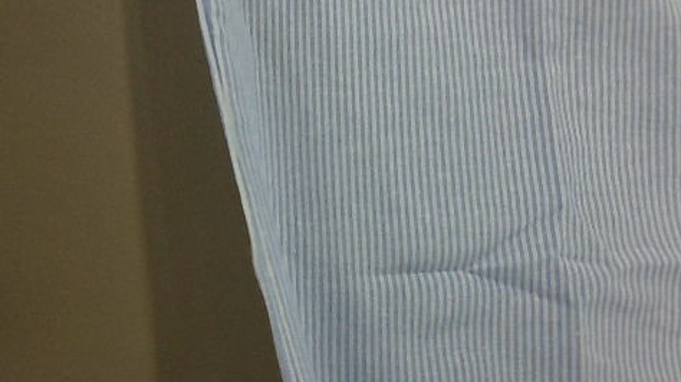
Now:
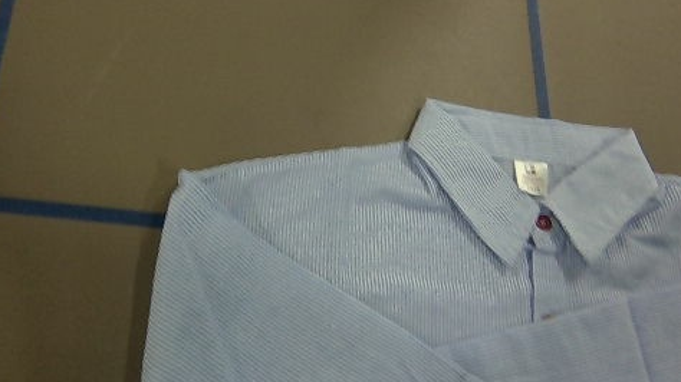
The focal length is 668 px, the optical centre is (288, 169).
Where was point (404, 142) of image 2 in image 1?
out of view
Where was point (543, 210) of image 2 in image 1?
out of view
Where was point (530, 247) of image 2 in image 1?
out of view
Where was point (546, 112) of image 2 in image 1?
out of view
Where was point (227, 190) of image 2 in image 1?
out of view
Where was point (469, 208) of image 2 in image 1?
out of view
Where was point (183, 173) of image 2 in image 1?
out of view
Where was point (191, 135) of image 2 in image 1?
out of view
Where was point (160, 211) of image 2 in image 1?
out of view
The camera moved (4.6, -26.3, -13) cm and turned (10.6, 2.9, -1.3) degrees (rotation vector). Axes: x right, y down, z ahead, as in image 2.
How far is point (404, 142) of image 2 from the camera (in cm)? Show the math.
In image 1: out of view, so can't triangulate
Depth ≈ 47.8 cm
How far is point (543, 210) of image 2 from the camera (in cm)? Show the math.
In image 1: out of view, so can't triangulate
Depth ≈ 47.1 cm
